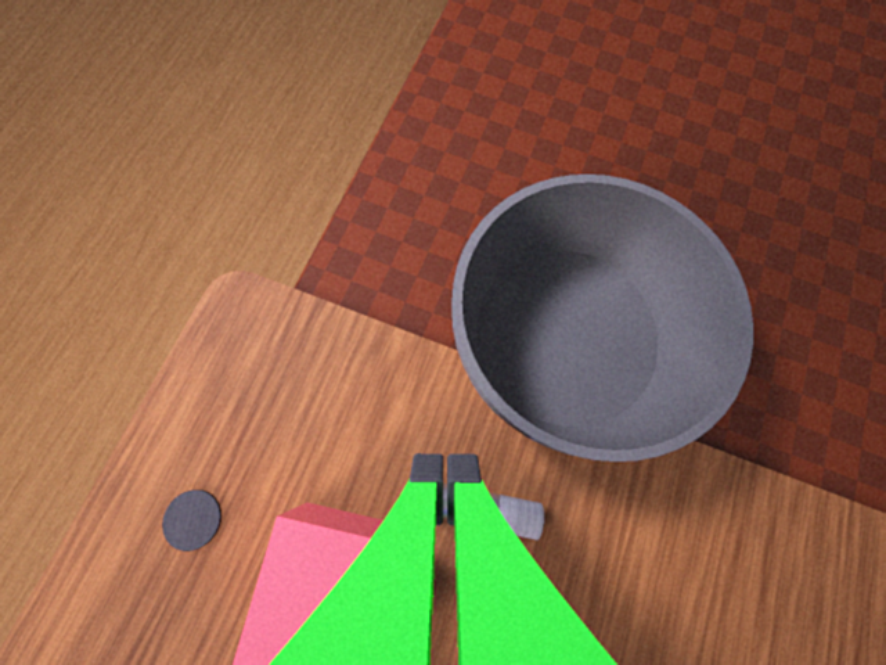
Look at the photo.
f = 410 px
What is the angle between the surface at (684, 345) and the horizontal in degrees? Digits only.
72
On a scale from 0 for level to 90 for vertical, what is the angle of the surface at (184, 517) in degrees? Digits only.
0
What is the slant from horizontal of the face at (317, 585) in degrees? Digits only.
0
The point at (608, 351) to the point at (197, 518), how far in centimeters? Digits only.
20
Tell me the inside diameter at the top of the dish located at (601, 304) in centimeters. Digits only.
11
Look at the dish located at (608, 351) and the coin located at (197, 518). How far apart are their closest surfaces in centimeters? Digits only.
12
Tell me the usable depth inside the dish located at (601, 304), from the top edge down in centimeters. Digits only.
4
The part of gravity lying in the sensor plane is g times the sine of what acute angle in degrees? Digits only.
15
